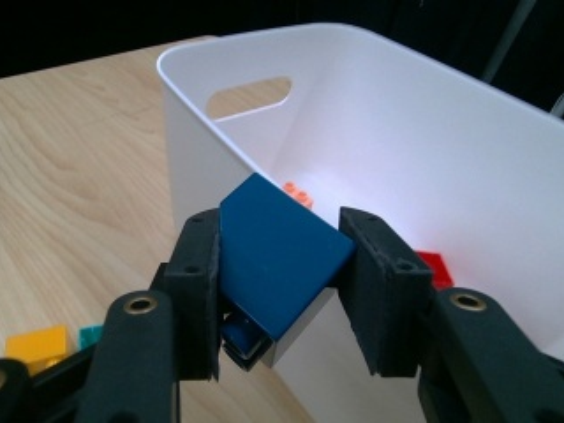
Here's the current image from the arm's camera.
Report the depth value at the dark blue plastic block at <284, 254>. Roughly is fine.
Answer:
I'd estimate 0.09 meters.
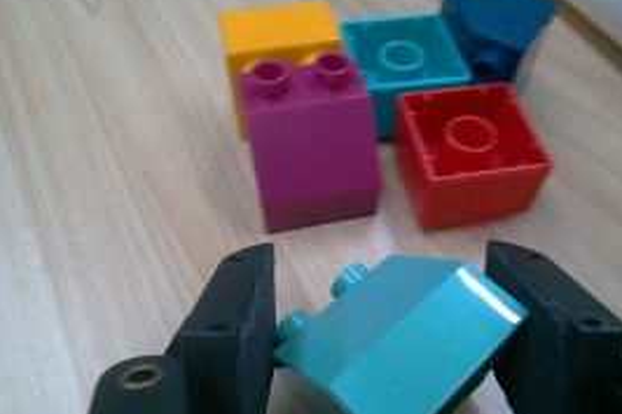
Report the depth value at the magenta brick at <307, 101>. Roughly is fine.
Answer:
I'd estimate 0.12 meters.
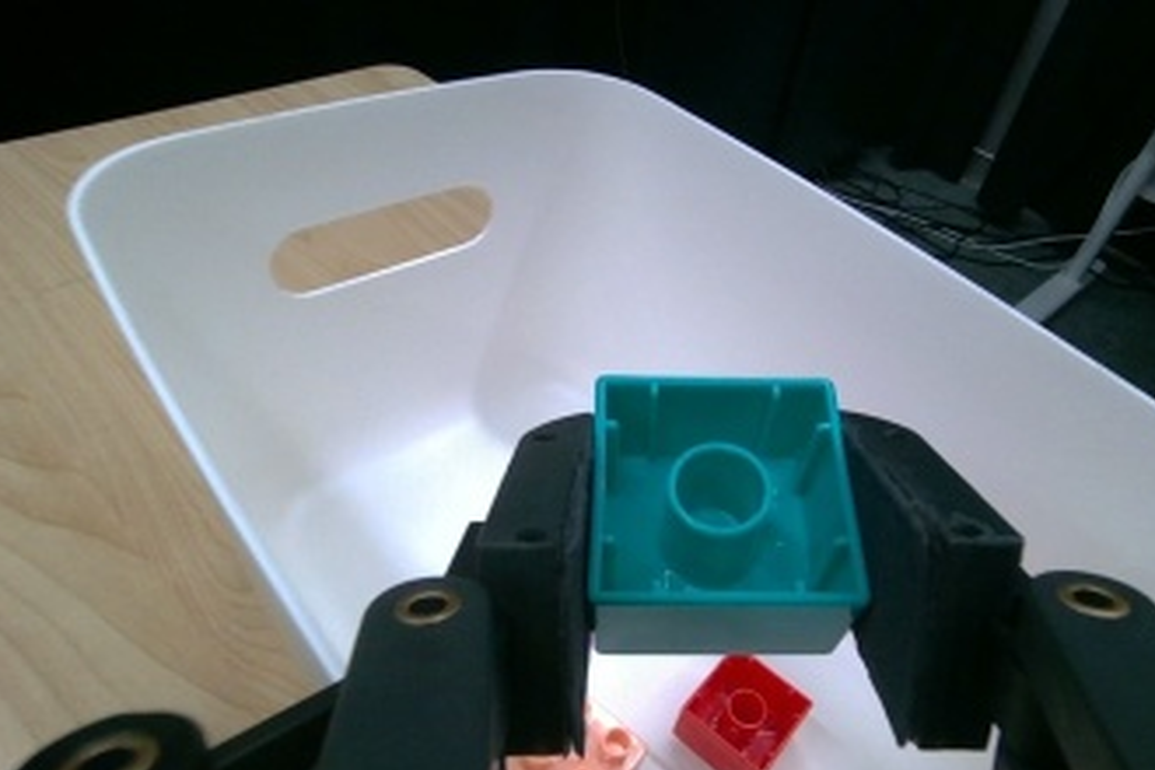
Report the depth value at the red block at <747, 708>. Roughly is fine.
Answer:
I'd estimate 0.25 meters.
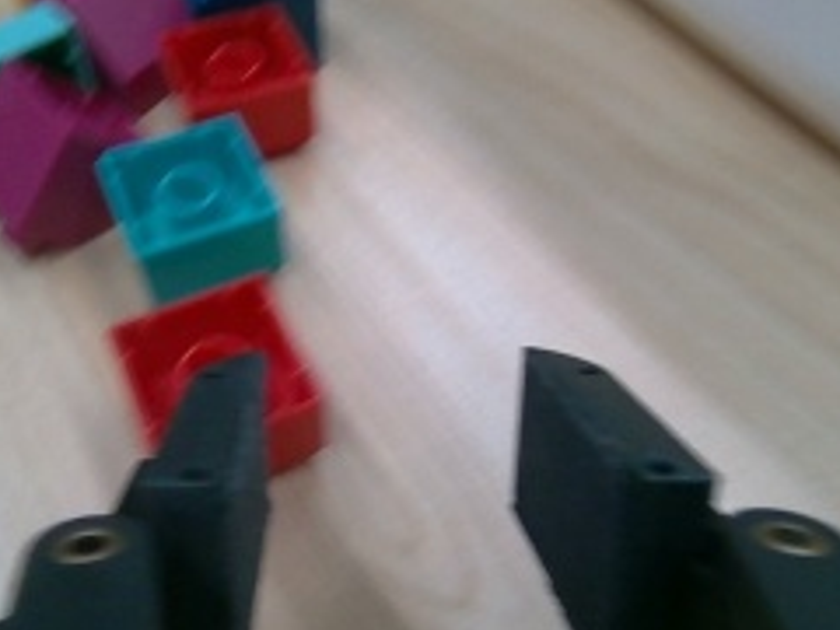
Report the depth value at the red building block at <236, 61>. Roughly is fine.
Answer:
I'd estimate 0.19 meters.
